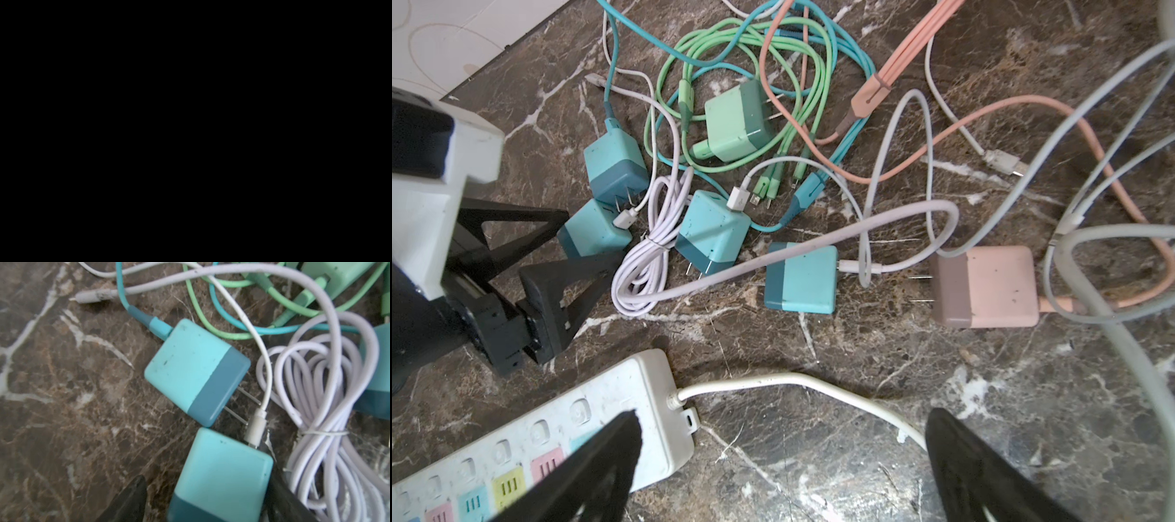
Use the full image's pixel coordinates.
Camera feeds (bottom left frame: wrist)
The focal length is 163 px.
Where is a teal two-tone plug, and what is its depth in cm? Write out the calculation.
Location: (219, 482)
Opposite edges: (180, 475), (262, 507)
Apparent size = sqrt((262 - 180)^2 + (507 - 475)^2) = 88 px
True size: about 4.1 cm
Distance from the camera = focal length * true size / apparent size = 163 * 4.1 / 88 = 7.6 cm
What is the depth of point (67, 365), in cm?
11.7
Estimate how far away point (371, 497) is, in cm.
8.3
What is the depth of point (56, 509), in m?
0.103
